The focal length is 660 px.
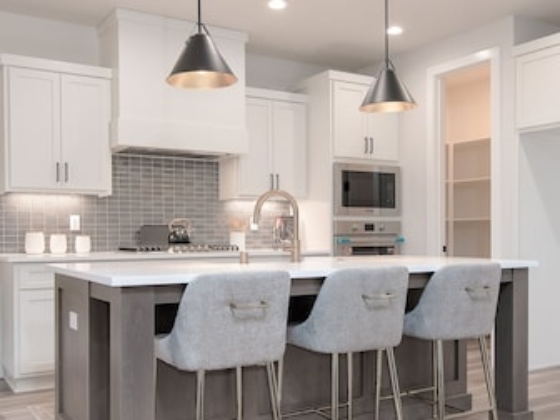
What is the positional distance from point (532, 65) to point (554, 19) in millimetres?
562

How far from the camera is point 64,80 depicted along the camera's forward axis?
4.96 metres

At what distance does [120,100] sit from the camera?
197 inches

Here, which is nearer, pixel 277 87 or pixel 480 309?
pixel 480 309

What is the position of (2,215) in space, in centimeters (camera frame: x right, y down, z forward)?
(-206, 4, 507)

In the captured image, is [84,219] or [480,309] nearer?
[480,309]

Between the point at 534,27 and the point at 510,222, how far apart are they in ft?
5.11

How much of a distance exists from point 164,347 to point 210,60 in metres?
1.40

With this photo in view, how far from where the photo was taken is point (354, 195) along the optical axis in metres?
5.83

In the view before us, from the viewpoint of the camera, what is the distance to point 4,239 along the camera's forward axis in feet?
16.6

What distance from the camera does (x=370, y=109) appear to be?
3.85m

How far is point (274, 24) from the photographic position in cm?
531

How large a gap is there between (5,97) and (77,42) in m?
0.88

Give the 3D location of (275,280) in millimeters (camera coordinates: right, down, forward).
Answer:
(-13, 272, 2565)

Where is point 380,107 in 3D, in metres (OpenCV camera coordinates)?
(0.59, -0.60, 3.81)

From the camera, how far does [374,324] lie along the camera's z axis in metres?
2.86

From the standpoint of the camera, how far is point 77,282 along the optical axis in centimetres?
291

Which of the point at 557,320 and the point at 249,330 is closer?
the point at 249,330

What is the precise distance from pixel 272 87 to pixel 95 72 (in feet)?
6.08

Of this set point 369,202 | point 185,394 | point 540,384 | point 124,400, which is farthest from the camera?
point 369,202

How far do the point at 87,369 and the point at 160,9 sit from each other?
3.02 metres

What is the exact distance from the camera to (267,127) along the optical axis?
5843 mm

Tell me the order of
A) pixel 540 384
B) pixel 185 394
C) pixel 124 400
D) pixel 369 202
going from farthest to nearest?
1. pixel 369 202
2. pixel 540 384
3. pixel 185 394
4. pixel 124 400
